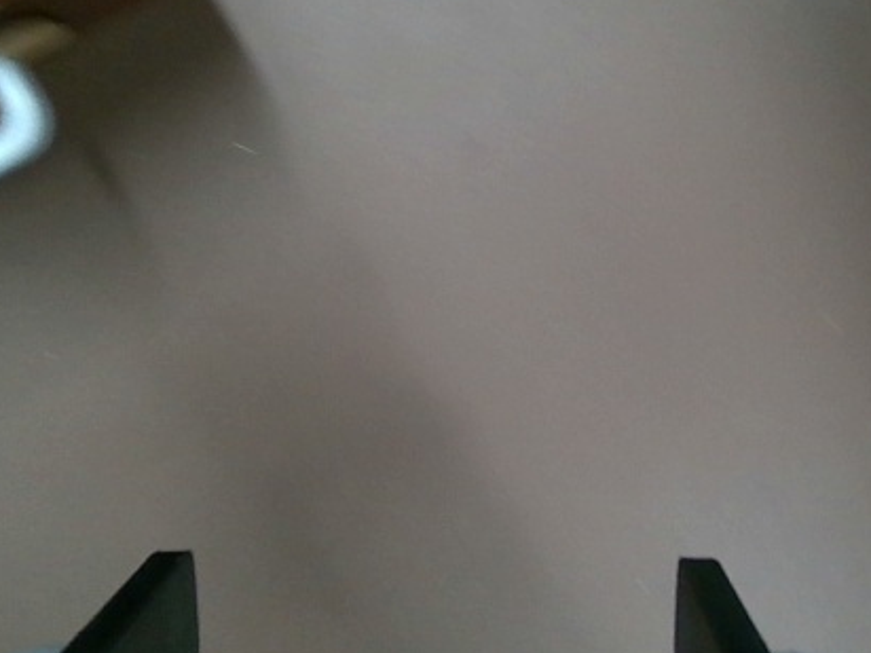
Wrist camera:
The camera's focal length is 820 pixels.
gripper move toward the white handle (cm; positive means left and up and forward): [+15.4, +9.6, +13.2]
